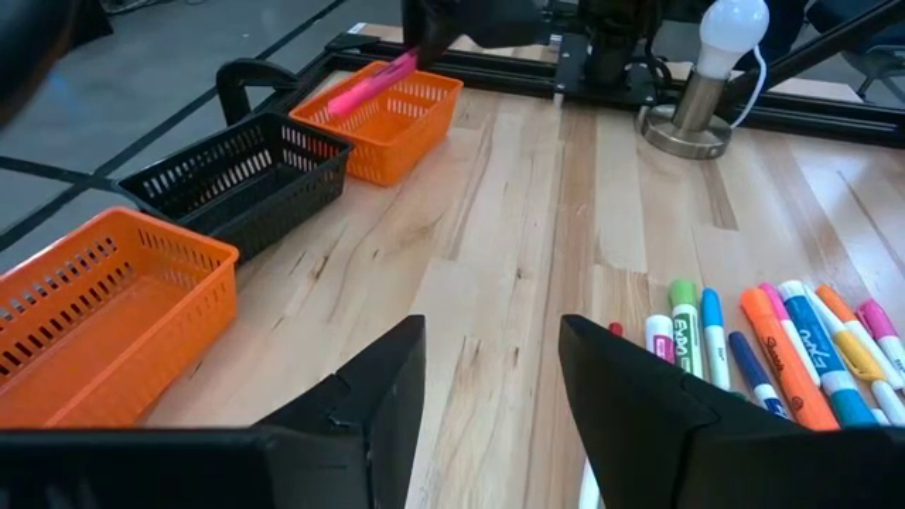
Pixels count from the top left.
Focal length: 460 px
Prompt: Using only one horizontal arrow key, which one, right or left, walks a crosshair from the blue marker near (853, 412) onto the light green marker near (683, 291)?
Response: left

Prompt: If the light green marker near (683, 291) were moved halfway toward the blue marker near (853, 412), would it then be right of the blue marker near (853, 412) in the camera's view?
Response: no

Prompt: Where should a text box go to avoid covering the orange bin near (118, 303), right or left?
Response: right

Prompt: Cropping away the lower part of the picture bit by bit, which of the light green marker near (683, 291) or the blue marker near (853, 412) is the last to remain?
Response: the light green marker

